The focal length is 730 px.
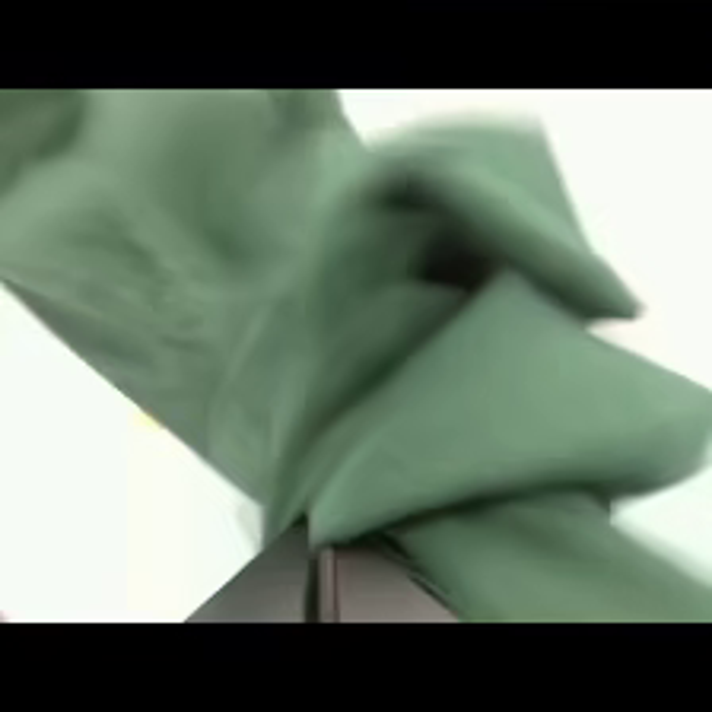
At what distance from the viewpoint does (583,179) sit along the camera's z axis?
0.363m

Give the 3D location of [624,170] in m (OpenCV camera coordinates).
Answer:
(0.151, -0.108, 0.349)

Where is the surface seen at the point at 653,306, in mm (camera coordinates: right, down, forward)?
(164, -42, 347)

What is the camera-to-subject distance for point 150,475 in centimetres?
57.5

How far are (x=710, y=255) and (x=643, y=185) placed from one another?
45mm

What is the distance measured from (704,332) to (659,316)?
0.020 m

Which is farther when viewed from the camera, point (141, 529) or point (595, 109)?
point (141, 529)

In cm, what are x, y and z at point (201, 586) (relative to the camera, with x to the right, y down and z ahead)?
(-7.9, 14.0, 53.4)

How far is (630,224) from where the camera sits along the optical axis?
350 millimetres

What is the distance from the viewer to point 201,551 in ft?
1.759

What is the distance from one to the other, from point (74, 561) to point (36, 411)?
146mm

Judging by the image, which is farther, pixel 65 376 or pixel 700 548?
pixel 65 376

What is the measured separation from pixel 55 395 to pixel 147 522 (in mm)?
166

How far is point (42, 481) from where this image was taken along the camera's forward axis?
66.1 centimetres

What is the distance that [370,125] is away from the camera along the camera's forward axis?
1.483 ft

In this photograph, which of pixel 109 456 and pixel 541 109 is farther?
pixel 109 456

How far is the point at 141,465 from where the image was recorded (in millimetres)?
583

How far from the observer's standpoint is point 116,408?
0.606m

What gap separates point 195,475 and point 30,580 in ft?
0.749

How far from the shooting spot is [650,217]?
34.4 centimetres

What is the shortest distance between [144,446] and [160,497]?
0.044m
